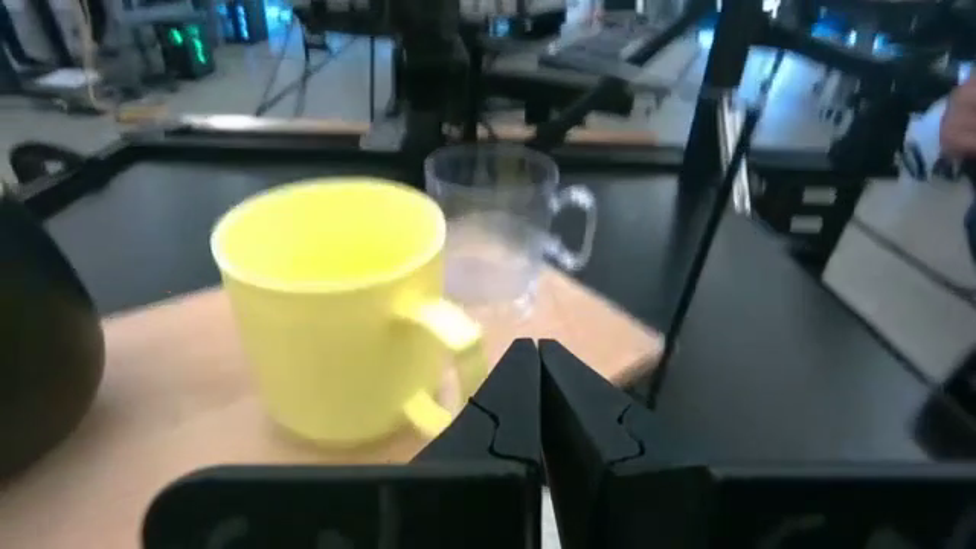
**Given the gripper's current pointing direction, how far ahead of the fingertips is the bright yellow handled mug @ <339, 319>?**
6.6 centimeters forward.

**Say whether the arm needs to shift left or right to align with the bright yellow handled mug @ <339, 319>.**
Left.

